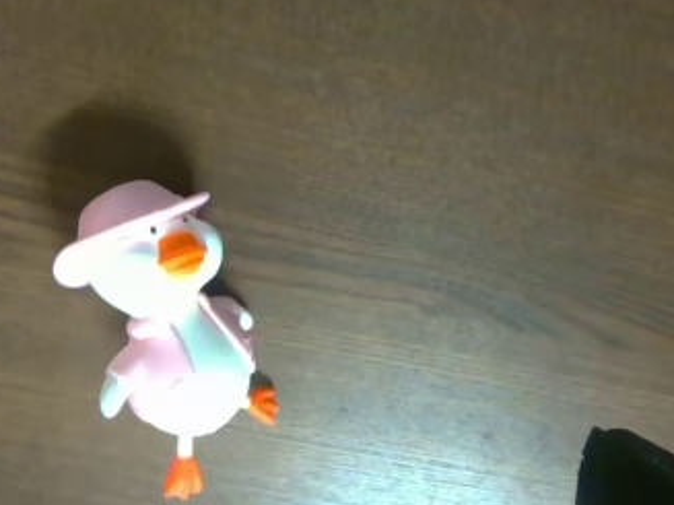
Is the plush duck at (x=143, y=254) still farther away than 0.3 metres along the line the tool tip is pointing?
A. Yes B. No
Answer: B
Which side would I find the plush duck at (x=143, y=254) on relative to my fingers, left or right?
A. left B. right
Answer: A
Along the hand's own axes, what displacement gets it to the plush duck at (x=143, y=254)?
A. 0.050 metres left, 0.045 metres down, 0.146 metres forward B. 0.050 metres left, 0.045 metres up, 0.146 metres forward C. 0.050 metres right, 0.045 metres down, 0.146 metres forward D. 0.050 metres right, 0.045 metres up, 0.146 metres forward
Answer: A
